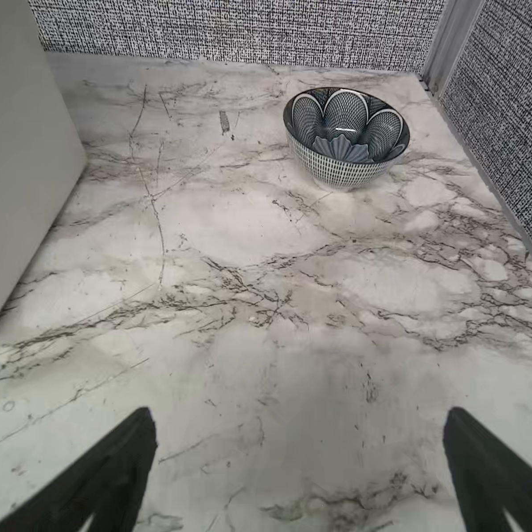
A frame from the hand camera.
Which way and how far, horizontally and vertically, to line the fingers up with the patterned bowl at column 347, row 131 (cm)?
5.3 to the right and 5.5 up
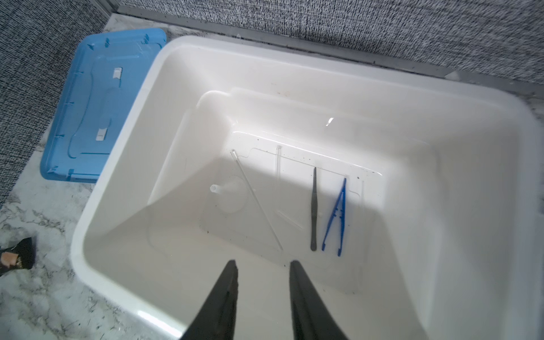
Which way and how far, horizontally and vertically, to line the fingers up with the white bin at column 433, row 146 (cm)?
17.9 to the right and 1.3 up
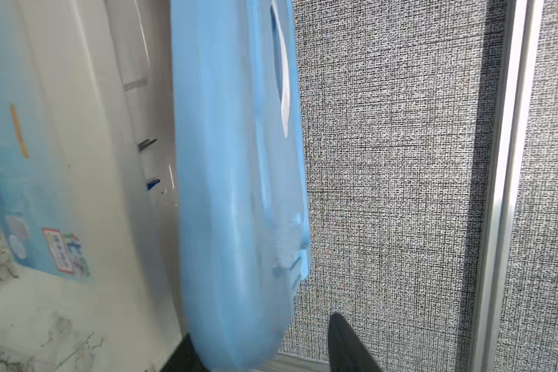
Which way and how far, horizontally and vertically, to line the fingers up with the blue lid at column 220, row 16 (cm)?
1.5 to the left and 9.3 up
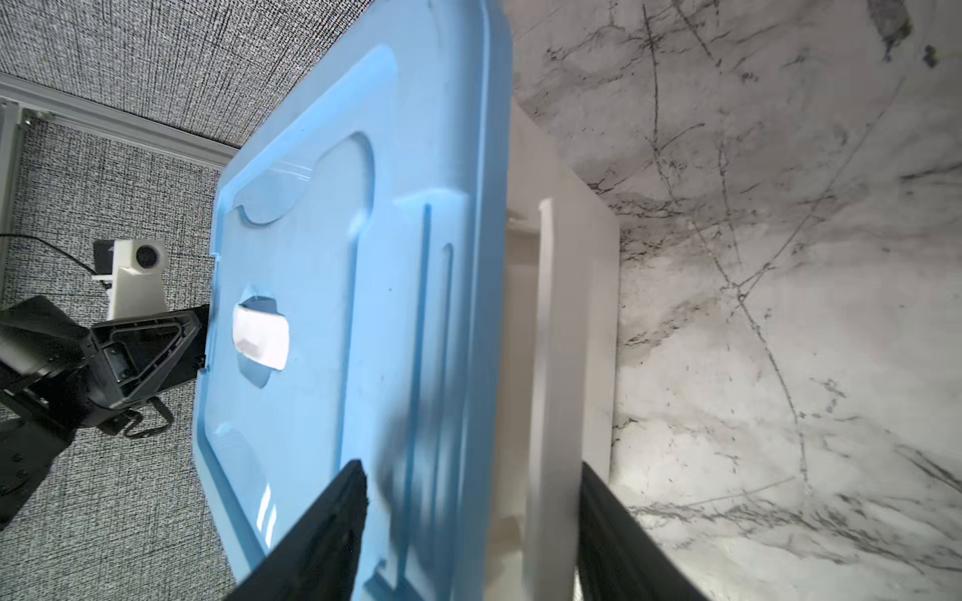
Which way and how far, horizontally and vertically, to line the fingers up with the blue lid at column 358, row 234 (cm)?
3.6 to the left and 5.1 up
